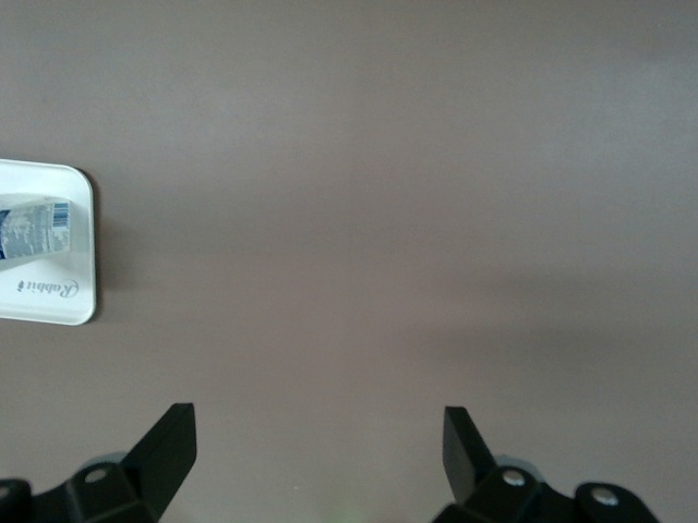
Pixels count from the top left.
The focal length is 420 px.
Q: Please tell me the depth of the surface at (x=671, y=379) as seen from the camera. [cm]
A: 57.7 cm from the camera.
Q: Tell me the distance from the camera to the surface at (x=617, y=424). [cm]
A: Somewhere near 59.3 cm.
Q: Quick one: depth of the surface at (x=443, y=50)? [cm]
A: The surface at (x=443, y=50) sits about 50.6 cm away.
